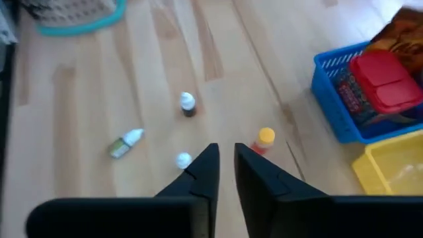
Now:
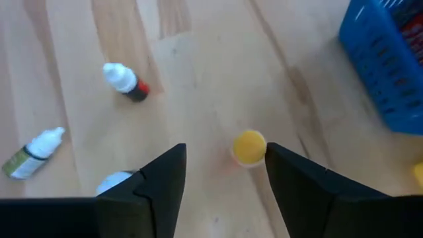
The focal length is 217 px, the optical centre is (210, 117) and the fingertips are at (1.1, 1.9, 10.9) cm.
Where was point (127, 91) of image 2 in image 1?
[189, 109]
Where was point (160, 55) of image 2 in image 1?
[204, 91]
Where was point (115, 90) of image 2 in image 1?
[180, 108]
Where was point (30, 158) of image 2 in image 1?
[124, 145]
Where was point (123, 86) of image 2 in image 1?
[189, 105]
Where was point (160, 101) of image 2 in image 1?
[204, 117]
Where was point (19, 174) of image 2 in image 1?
[117, 154]
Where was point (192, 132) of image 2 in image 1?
[223, 136]
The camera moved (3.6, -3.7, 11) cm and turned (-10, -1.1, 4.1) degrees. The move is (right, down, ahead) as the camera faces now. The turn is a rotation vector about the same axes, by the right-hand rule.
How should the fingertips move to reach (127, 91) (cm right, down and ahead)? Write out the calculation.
Match in image 1: (189, 109)
Lens distortion: small
With the camera's turn undone = (189, 109) rotated by (10, 1.1, -4.1) degrees = (191, 72)
Shift in x = 191 - 127 = 64 px
Pixels from centre = 191 - 210 = -19 px
Depth = (focal length * move right - pixels from centre * move ahead) / shift = (217 * 3.6 - (-19) * 11) / 64 = (781.2 - (-209)) / 64 = 990.2 / 64 = 15.5 cm
Right of the camera = (x - centre x) * depth / focal length = (127 - 210) * 15.5 / 217 = -5.9 cm
Down from the camera = (y - centre y) * depth / focal length = (91 - 117) * 15.5 / 217 = -1.9 cm
Offset = (right, down, depth) - fingertips = (-5.9, -1.9, 15.5) - (1.1, 1.9, 10.9) = (-7.0, -3.8, 4.6) cm
Between the fingers? no
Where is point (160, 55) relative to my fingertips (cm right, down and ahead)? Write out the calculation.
Match in image 1: (204, 91)
Lens distortion: small
With the camera's turn undone = (204, 91) rotated by (10, 1.1, -4.1) degrees = (205, 52)
Shift in x = 205 - 160 = 45 px
Pixels from centre = 205 - 210 = -5 px
Depth = (focal length * move right - pixels from centre * move ahead) / shift = (217 * 3.6 - (-5) * 11) / 45 = (781.2 - (-55)) / 45 = 836.2 / 45 = 18.6 cm
Right of the camera = (x - centre x) * depth / focal length = (160 - 210) * 18.6 / 217 = -4.3 cm
Down from the camera = (y - centre y) * depth / focal length = (55 - 117) * 18.6 / 217 = -5.3 cm
Offset = (right, down, depth) - fingertips = (-4.3, -5.3, 18.6) - (1.1, 1.9, 10.9) = (-5.4, -7.2, 7.7) cm
Between the fingers? no
